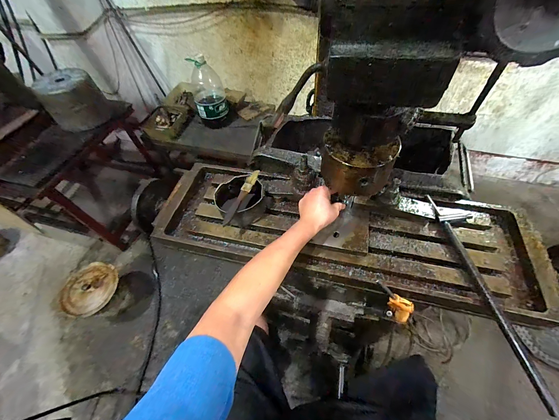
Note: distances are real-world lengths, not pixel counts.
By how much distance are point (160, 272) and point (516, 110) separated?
7.367 ft

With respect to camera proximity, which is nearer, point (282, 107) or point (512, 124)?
point (282, 107)

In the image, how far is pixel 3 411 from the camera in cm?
102.0

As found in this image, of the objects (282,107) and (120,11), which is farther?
(120,11)

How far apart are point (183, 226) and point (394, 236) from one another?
491 millimetres

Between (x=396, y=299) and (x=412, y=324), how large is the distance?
38.24 inches

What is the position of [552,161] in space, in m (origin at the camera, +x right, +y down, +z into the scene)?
(1.723, -0.306, 1.521)

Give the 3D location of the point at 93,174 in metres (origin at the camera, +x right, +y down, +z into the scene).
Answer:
(-1.318, -0.248, 1.706)

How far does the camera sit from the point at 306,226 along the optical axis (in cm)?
43.2

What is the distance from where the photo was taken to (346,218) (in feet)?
1.711

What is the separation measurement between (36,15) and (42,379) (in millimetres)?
2036

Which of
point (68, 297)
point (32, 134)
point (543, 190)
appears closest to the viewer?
point (68, 297)

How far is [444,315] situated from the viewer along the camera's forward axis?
1.205m

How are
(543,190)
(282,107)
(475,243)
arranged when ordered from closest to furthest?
(282,107) → (475,243) → (543,190)

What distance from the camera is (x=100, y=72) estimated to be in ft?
5.469

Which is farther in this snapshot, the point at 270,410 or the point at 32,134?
the point at 32,134

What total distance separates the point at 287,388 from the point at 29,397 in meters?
1.153

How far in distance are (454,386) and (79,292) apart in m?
1.769

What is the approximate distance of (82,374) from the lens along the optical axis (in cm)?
117.2

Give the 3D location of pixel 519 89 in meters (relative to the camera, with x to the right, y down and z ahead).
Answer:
(1.261, -0.632, 1.267)

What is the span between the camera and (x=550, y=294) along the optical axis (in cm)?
42.7

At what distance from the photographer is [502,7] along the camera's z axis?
0.175 metres

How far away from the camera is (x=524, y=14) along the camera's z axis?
17.9 centimetres
